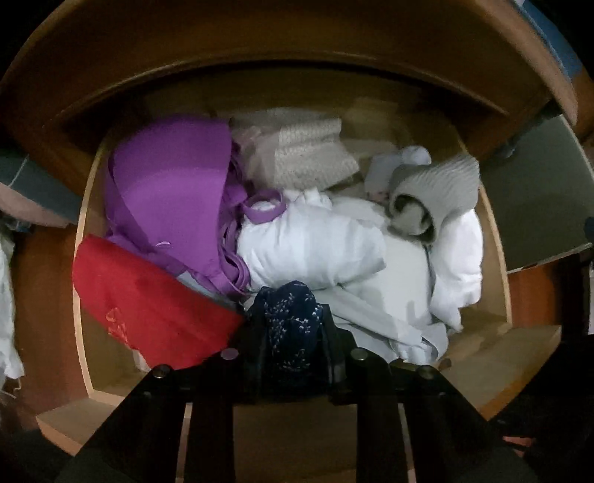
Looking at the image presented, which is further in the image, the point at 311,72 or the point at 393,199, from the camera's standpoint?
the point at 311,72

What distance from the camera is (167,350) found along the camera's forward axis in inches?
3.78

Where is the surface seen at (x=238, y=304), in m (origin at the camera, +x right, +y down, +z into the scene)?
(-0.039, 0.036, 0.153)

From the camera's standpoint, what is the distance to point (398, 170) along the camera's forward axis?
186 millimetres

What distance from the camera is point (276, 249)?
13.9 centimetres

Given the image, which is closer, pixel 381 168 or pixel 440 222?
pixel 440 222

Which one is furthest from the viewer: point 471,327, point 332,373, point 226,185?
point 471,327

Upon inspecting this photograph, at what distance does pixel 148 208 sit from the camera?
0.13 meters

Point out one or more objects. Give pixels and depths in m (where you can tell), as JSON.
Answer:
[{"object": "red cloth", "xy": [149, 301], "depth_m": 0.102}, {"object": "navy underwear", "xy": [288, 316], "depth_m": 0.102}, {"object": "open drawer", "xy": [84, 238]}]

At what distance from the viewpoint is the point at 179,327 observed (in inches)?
3.93

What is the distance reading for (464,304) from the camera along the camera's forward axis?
15.9 cm

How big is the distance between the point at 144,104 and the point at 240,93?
109 mm

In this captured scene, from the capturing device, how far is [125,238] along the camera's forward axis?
0.454ft

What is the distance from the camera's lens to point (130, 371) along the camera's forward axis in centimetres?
14.5

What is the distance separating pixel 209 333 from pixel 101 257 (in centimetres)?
8.4

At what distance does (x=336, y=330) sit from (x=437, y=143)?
0.24 meters

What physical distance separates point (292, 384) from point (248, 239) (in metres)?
0.09

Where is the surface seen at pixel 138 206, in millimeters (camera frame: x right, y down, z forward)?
(-107, -32, 127)
